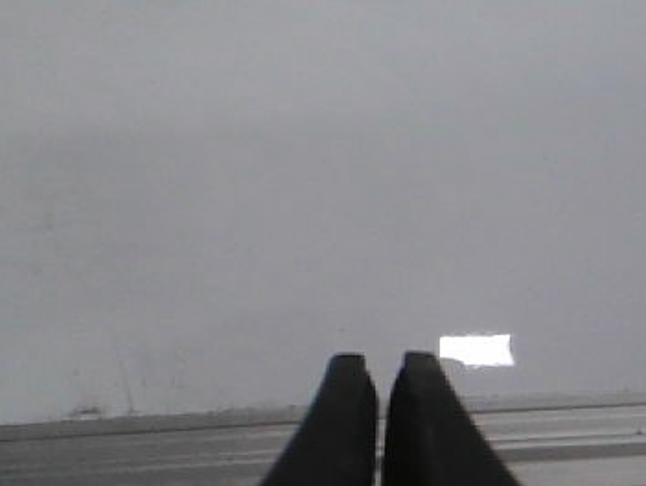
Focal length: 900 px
Taking 8 cm as the threshold, is point (201, 188) beyond it from the camera?
[A] No
[B] Yes
[B]
Need depth of point (57, 164) from the camera.
[A] 11.1 cm
[B] 18.0 cm
[C] 6.8 cm
[D] 4.2 cm
[B]
i need the depth for point (343, 238)
[A] 10.7 cm
[B] 17.5 cm
[C] 28.7 cm
[B]
How far is point (472, 37) from me, looking through this camera?
[A] 29.9 cm
[B] 17.2 cm
[B]
